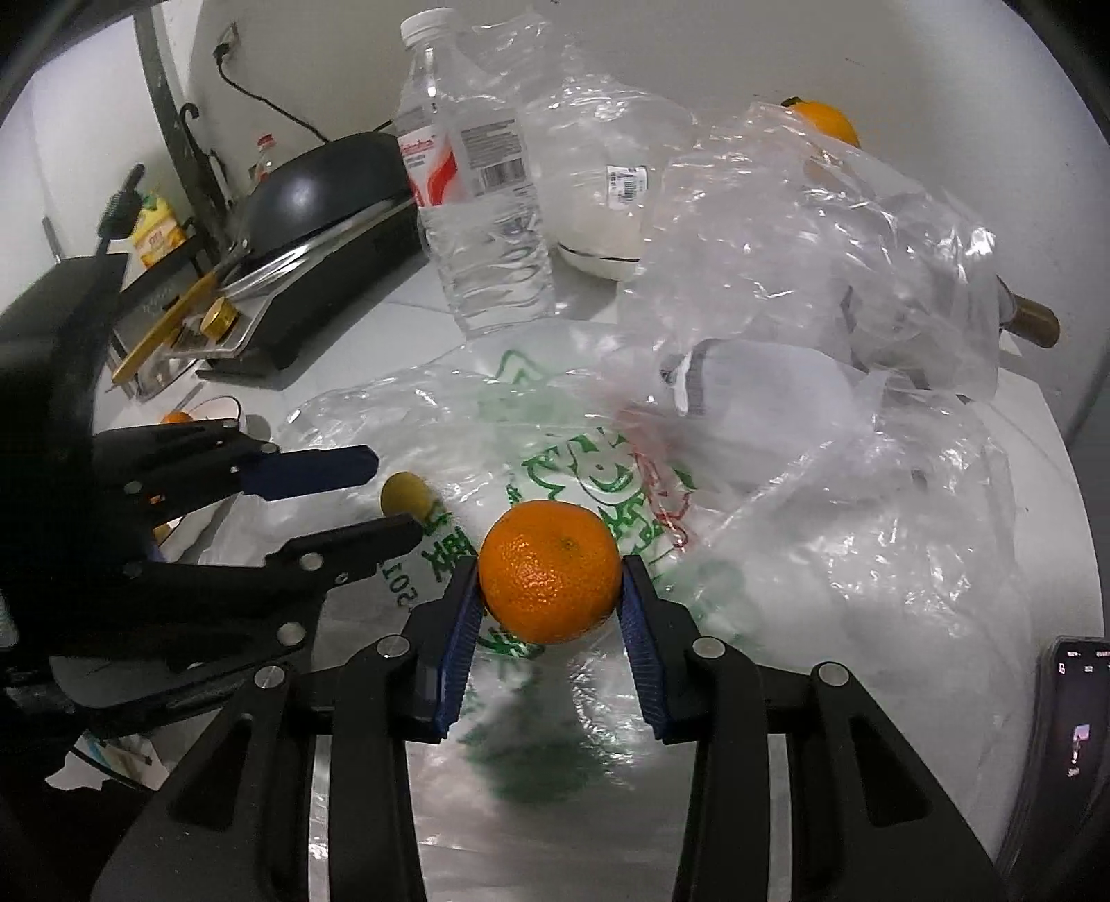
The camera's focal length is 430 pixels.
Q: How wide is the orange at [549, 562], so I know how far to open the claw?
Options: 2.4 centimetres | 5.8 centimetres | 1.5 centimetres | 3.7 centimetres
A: 3.7 centimetres
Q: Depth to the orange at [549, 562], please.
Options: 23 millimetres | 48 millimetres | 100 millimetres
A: 100 millimetres
